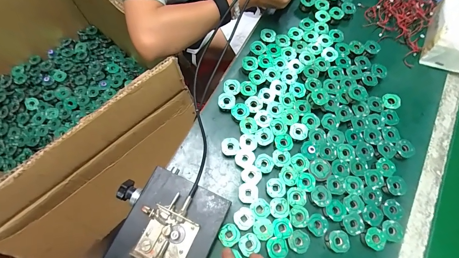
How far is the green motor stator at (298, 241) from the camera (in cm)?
38.6
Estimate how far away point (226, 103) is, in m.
0.453
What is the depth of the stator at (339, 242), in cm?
39.2
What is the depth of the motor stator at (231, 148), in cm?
44.2
